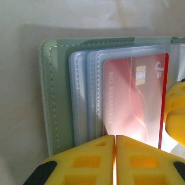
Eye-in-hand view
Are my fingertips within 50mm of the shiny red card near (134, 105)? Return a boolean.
True
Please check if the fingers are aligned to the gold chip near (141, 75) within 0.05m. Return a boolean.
True
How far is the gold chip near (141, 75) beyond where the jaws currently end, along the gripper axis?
Looks like 2.1cm.
